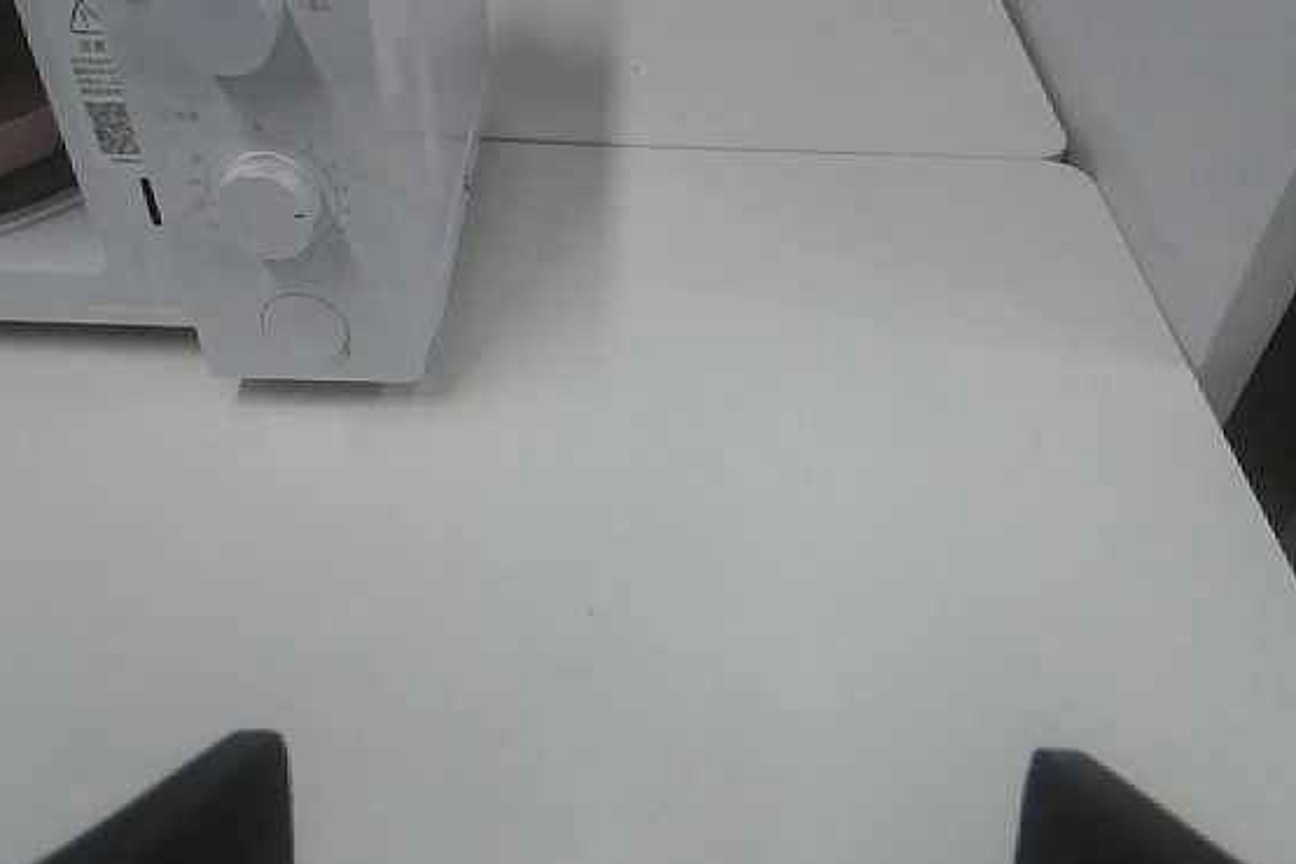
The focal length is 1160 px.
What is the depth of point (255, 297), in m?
0.483
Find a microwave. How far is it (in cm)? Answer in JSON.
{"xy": [230, 169], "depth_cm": 43.8}
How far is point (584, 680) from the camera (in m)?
0.425
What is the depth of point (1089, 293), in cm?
60.7
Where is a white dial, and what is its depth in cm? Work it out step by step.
Location: (272, 204)
Edge pixels: (233, 242), (304, 171)
Apparent size = sqrt((304 - 233)^2 + (242 - 171)^2) = 100 px
True size: about 3.9 cm
Distance = focal length * true size / apparent size = 1160 * 3.9 / 100 = 45.2 cm
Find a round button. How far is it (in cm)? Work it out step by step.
Location: (307, 328)
Edge pixels: (262, 318), (349, 336)
Apparent size = sqrt((349 - 262)^2 + (336 - 318)^2) = 89 px
True size: about 3.6 cm
Distance = focal length * true size / apparent size = 1160 * 3.6 / 89 = 46.9 cm
